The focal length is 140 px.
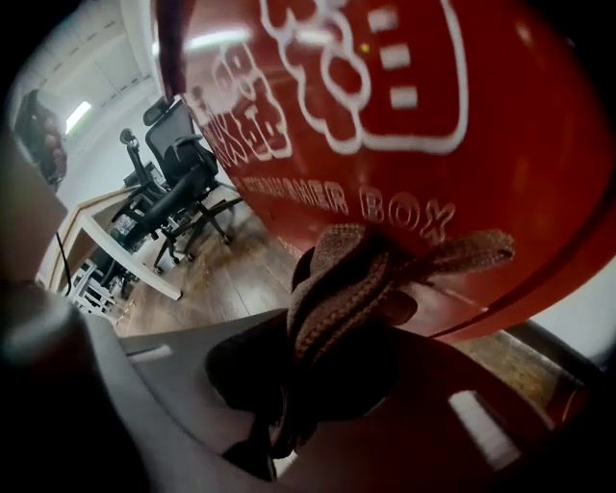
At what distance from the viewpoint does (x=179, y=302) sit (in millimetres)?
616

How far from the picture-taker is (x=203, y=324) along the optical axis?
0.495 metres

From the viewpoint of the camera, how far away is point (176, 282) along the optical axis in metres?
0.738

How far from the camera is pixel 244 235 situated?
0.790 m

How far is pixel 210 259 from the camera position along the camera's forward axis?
0.759 meters

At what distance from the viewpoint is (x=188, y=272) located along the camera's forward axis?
0.753 m

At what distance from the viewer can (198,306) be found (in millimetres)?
562

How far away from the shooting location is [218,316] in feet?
1.654

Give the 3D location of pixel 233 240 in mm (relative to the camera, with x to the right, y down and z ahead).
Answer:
(-438, -23, 799)

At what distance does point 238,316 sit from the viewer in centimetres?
48.3

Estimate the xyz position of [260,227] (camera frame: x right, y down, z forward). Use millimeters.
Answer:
(-267, -93, 791)

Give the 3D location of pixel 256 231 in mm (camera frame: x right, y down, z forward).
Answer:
(-286, -70, 780)
